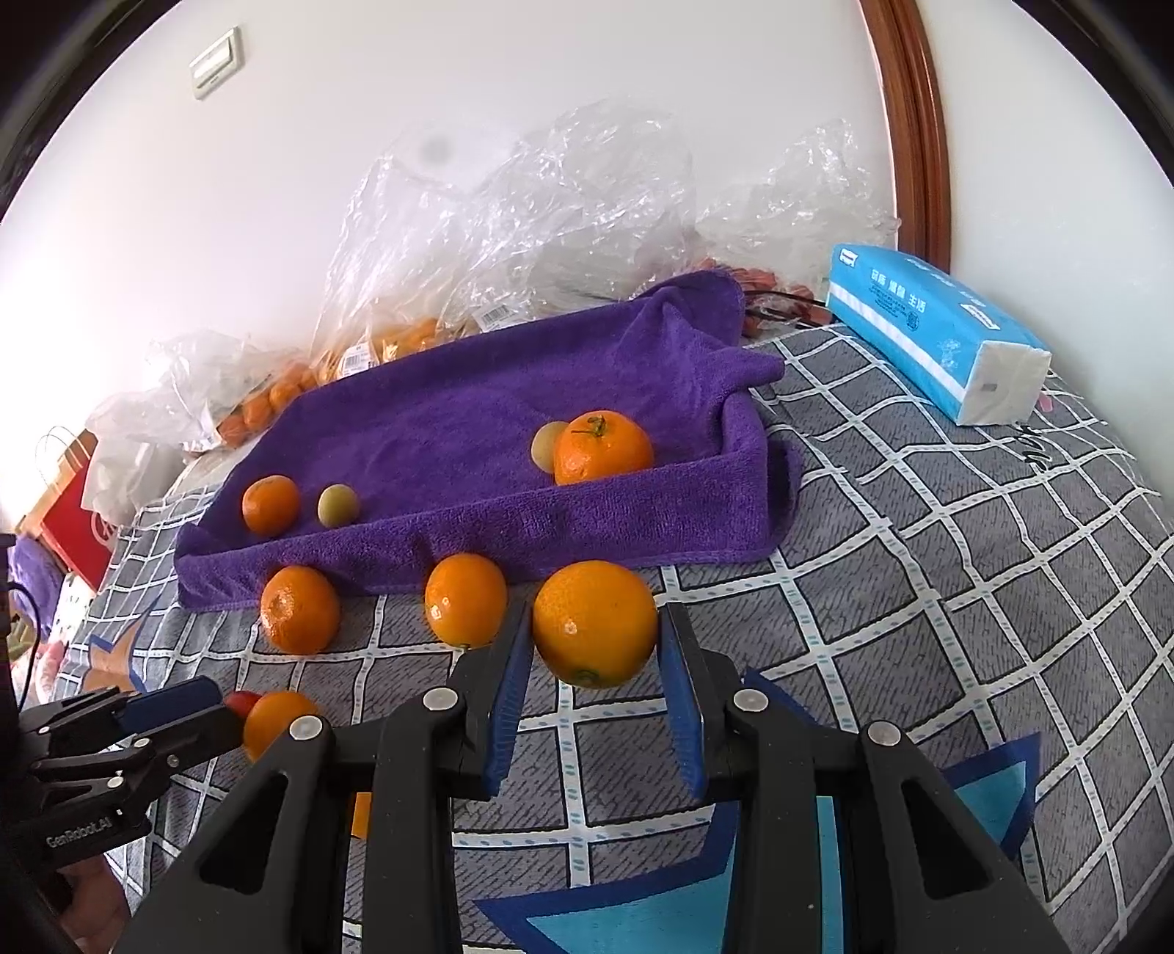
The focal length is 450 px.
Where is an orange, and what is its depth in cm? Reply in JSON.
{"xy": [593, 610], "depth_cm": 10.6}
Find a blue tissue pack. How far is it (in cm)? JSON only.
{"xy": [894, 289], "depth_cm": 20.9}
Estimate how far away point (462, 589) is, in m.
0.153
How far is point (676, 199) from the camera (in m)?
0.271
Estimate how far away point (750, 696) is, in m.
0.079
